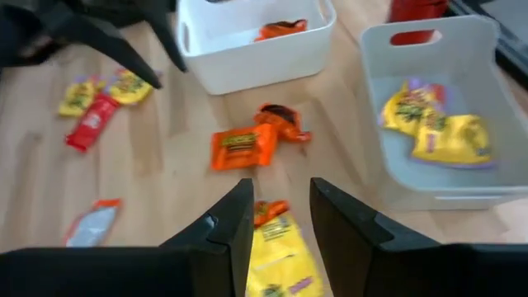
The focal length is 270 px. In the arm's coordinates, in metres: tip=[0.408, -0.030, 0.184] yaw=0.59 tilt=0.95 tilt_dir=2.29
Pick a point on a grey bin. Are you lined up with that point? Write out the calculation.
Grey bin: pixel (437, 124)
Where the gripper would land, going straight down: (307, 266)
Error right in the image: about 0.156 m
Error up in the image: about 0.138 m
Image right, in the arm's axes = (cos(yaw), sin(yaw)) = (cos(0.59), sin(0.59)) = (0.831, 0.556)
Image up, in the arm's axes = (-sin(yaw), cos(yaw)) = (-0.556, 0.831)
Move = error right * image right + error up * image up = 0.156 * (0.831, 0.556) + 0.138 * (-0.556, 0.831) = (0.053, 0.201) m
Goal = tip + move = (0.408, -0.030) + (0.053, 0.201) = (0.461, 0.171) m
Length of the move = sqrt(0.053^2 + 0.201^2) = 0.208 m
Lined up (within 0.02 m)? 0.208 >= 0.02, so no
